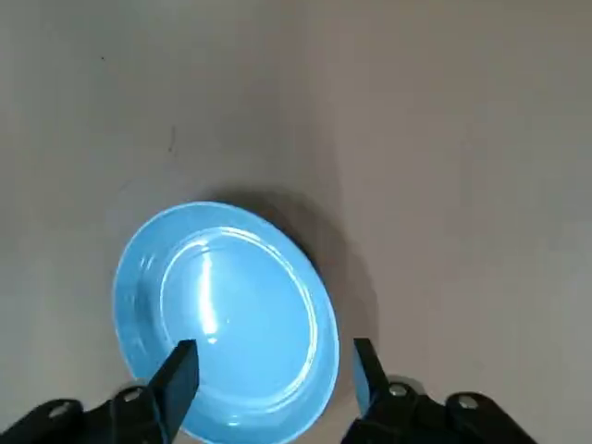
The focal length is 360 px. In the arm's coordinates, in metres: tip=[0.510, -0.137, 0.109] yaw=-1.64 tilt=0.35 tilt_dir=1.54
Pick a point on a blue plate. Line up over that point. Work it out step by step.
Blue plate: pixel (208, 273)
Where the gripper would land: (338, 280)
Error right in the image: about -0.107 m
Error up in the image: about -0.002 m
Image right, in the arm's axes = (cos(yaw), sin(yaw)) = (cos(-1.64), sin(-1.64)) = (-0.069, -0.998)
Image up, in the arm's axes = (-sin(yaw), cos(yaw)) = (0.998, -0.069)
Move = error right * image right + error up * image up = -0.107 * (-0.069, -0.998) + (-0.002) * (0.998, -0.069) = (0.005, 0.107) m
New position = tip + move = (0.510, -0.137) + (0.005, 0.107) = (0.515, -0.030) m
Length of the move = sqrt(0.005^2 + 0.107^2) = 0.107 m
Lined up before the move (within 0.02 m)? 0.107 >= 0.02, so no
